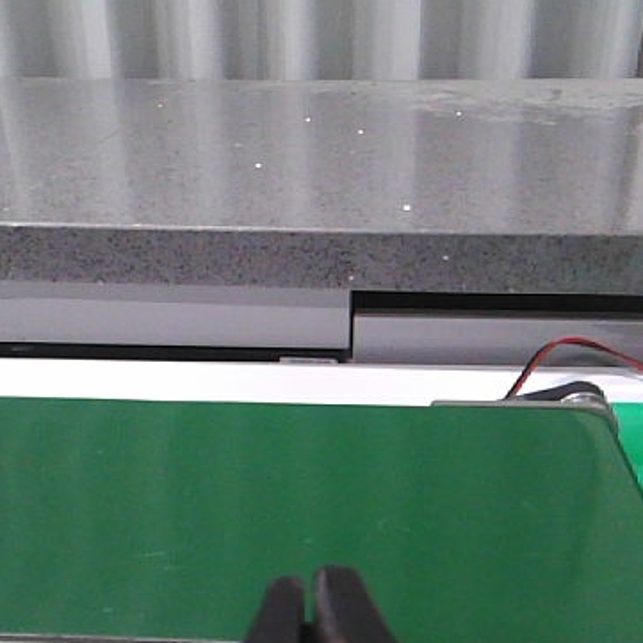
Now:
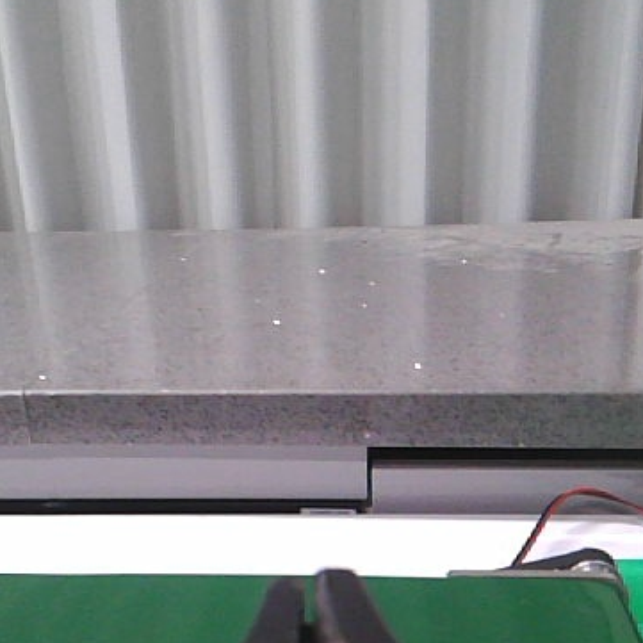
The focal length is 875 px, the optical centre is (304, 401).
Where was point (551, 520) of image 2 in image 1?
[536, 371]
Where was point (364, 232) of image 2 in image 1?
[353, 84]
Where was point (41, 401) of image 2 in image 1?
[5, 234]
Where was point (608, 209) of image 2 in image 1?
[610, 69]
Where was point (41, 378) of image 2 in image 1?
[5, 210]
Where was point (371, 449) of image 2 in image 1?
[355, 293]
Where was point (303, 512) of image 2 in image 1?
[282, 360]
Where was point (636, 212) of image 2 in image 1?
[640, 73]
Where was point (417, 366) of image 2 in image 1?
[406, 207]
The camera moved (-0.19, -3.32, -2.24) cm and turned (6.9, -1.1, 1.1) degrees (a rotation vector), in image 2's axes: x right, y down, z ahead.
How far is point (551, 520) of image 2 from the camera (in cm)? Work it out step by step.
Same point in image 1: (536, 371)
Lens distortion: small
Corrected for the turn = (536, 371) rotated by (-6.9, 1.1, -1.1) degrees = (555, 472)
Disparity in y = 472 - 520 = -48 px
Pixels from centre = 472 - 401 = 71 px
Depth = (focal length · move down - pixels from centre · move ahead) / disparity = (875 · (-3.32) - 71 · (-2.24)) / (-48) = (-2905 - (-159.04)) / (-48) = -2745.96 / (-48) = 57.2 cm
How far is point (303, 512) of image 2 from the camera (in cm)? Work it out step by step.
Same point in image 1: (282, 360)
Lens distortion: small
Corrected for the turn = (282, 360) rotated by (-6.9, 1.1, -1.1) degrees = (299, 466)
Disparity in y = 466 - 512 = -46 px
Pixels from centre = 466 - 401 = 65 px
Depth = (focal length · move down - pixels from centre · move ahead) / disparity = (875 · (-3.32) - 65 · (-2.24)) / (-46) = (-2905 - (-145.6)) / (-46) = -2759.4 / (-46) = 60.0 cm
